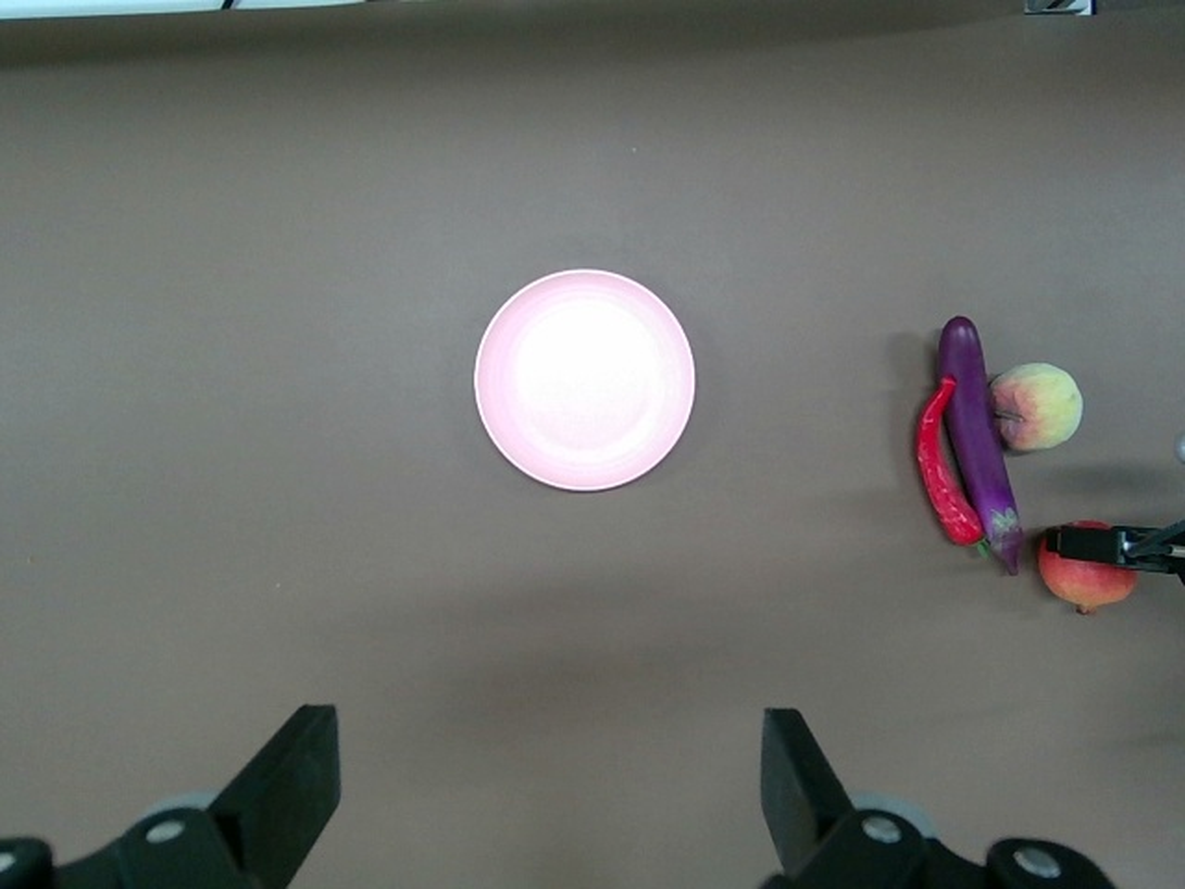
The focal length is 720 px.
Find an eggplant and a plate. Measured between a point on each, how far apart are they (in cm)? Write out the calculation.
Eggplant: at (972, 434), depth ≈ 65.7 cm
Plate: at (586, 369), depth ≈ 65.9 cm
Gap across the image ≈ 36.1 cm
Depth gap = 65.9 − 65.7 = 0.2 cm
Straight-line distance = √(gap across the image² + depth gap²) = √(36.1² + 0.2²) = 36.1 cm
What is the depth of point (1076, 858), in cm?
9.5
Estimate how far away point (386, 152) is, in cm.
64.9
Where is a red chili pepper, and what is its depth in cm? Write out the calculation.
Location: (960, 523)
Opposite edges: (931, 396), (959, 543)
Span in pixels = √((959 − 931)² + (543 − 396)²) = 150 px
Real span ≈ 14.2 cm
Depth = focal length × real span ÷ span in pixels = 720 × 14.2 ÷ 150 = 68.2 cm
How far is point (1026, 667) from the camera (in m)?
0.71
